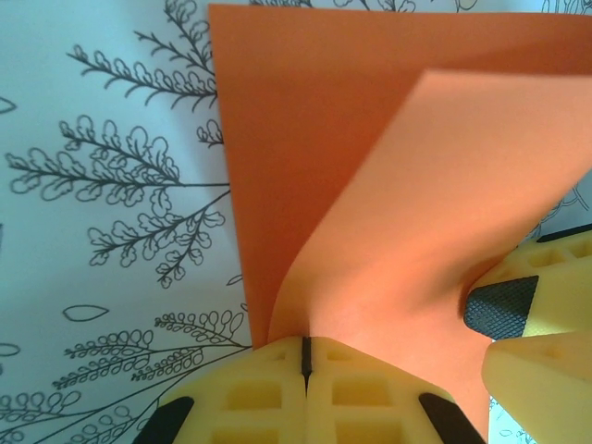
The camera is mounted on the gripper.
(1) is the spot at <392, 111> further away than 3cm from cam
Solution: yes
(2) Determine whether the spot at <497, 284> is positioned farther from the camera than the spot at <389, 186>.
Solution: yes
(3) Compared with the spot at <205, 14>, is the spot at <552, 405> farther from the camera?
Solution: yes
